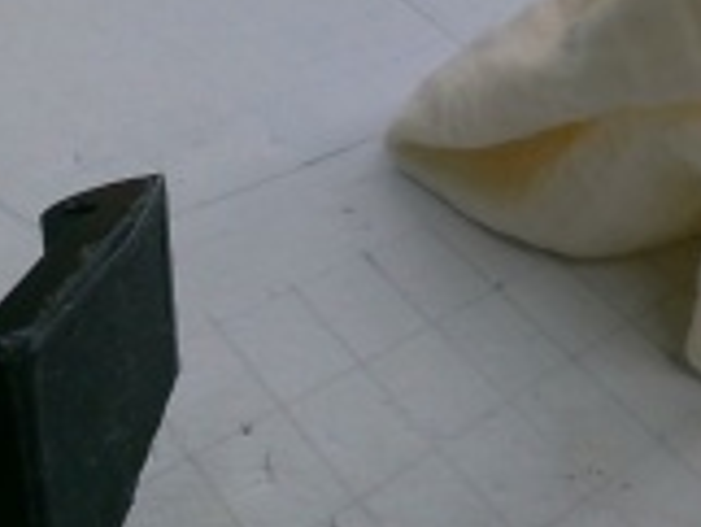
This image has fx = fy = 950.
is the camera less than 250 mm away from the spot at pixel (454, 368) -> Yes
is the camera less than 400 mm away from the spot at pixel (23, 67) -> Yes
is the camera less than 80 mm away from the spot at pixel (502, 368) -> No
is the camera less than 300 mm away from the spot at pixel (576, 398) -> Yes
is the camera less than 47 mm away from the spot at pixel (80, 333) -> No
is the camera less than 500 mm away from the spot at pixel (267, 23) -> Yes
